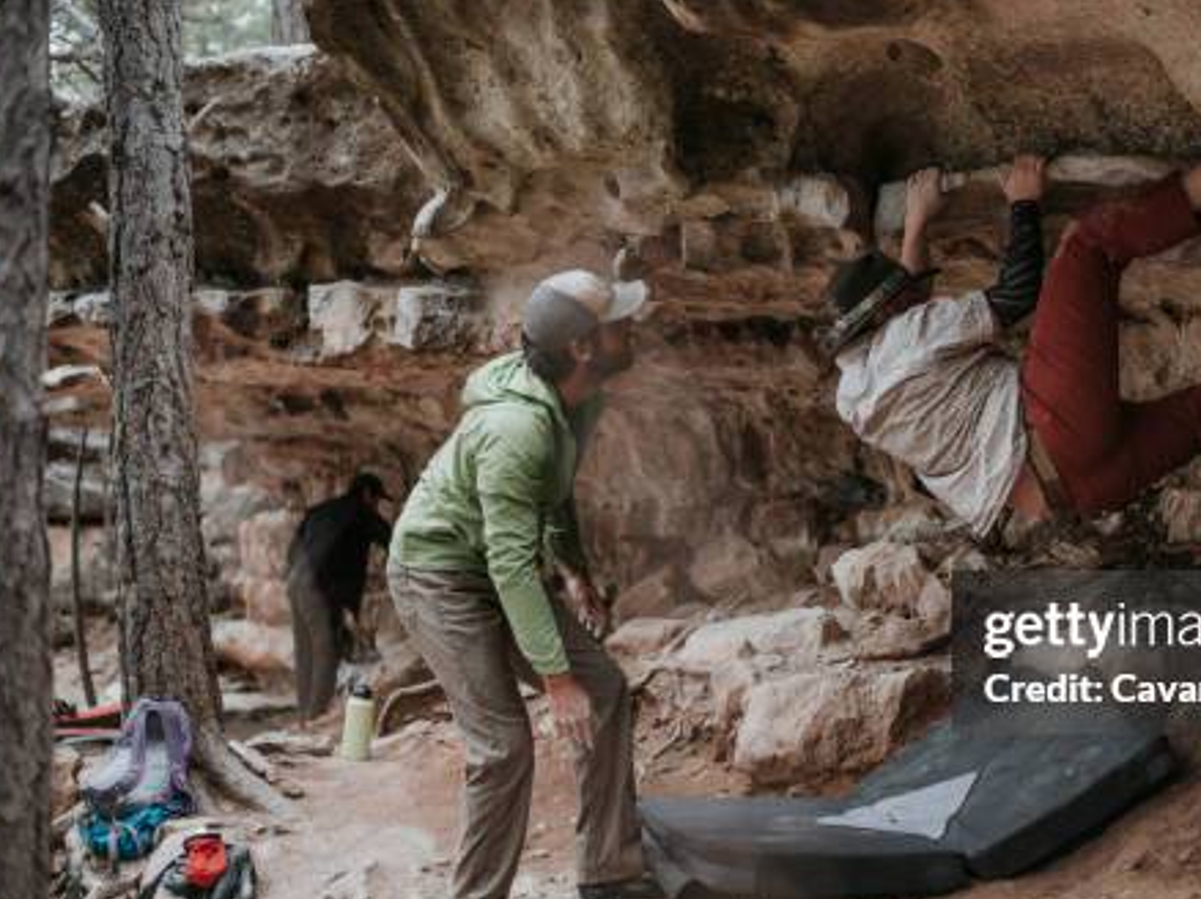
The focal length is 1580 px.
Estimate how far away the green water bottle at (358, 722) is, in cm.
755.5
